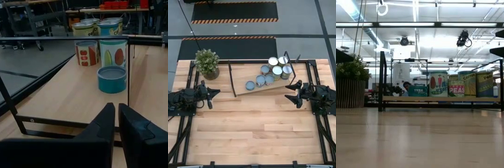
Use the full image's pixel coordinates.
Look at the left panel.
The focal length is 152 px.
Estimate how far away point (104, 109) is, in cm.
9.4
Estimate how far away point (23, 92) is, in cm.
38.6
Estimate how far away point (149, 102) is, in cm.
35.0
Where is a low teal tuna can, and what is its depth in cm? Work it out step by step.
Pixel: (111, 80)
Endpoints: (97, 79), (126, 79)
Size in the image = 126 - 97 = 29 px
Actual size ~ 5.8 cm
Depth = focal length * actual size / size in the image = 152 * 5.8 / 29 = 30.4 cm
